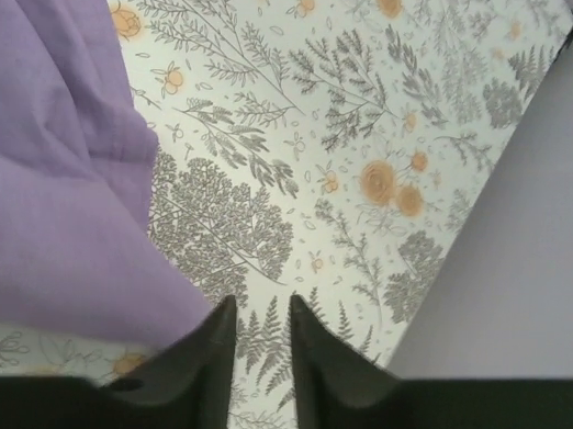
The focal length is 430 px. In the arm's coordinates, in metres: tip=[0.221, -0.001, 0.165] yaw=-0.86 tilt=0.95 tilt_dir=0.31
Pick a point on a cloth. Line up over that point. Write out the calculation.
Cloth: pixel (35, 157)
Spot straight below the gripper: (167, 275)
Offset right in the image ≈ -0.069 m
Offset up in the image ≈ 0.066 m
Image right, in the arm's axes = (cos(yaw), sin(yaw)) = (cos(-0.86), sin(-0.86)) = (0.652, -0.758)
Image up, in the arm's axes = (-sin(yaw), cos(yaw)) = (0.758, 0.652)
Move = offset right · image right + offset up · image up = -0.069 · (0.652, -0.758) + 0.066 · (0.758, 0.652) = (0.005, 0.095) m
Goal = tip + move = (0.221, -0.001) + (0.005, 0.095) = (0.226, 0.094) m
Distance to move = √(0.005² + 0.095²) = 0.095 m
Lined up before moving (within 0.02 m)? 0.095 ≥ 0.02, so no
